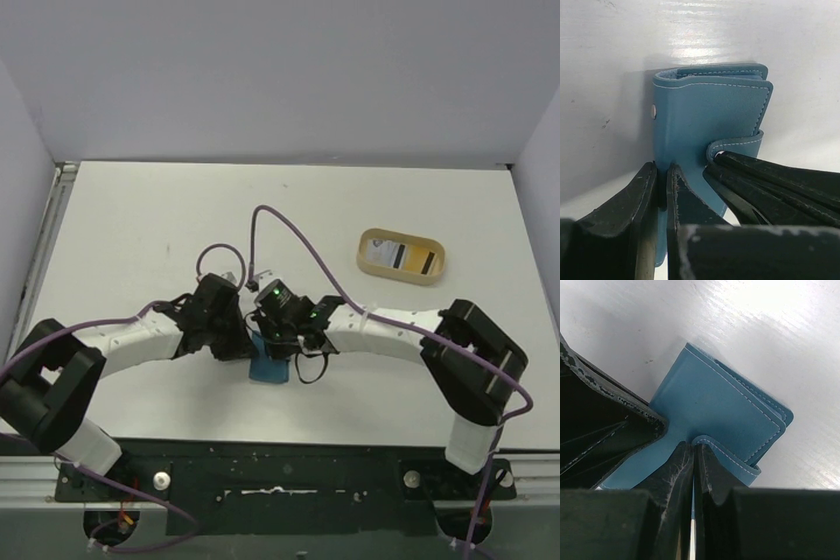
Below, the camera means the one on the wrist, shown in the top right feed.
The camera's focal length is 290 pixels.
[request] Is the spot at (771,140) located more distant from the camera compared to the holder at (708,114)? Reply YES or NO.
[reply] YES
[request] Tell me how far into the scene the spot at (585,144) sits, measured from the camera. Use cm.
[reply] 13.1 cm
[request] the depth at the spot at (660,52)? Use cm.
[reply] 13.1 cm
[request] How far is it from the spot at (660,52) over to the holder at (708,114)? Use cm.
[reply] 3.8 cm
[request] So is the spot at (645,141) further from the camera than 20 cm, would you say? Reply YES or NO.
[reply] NO
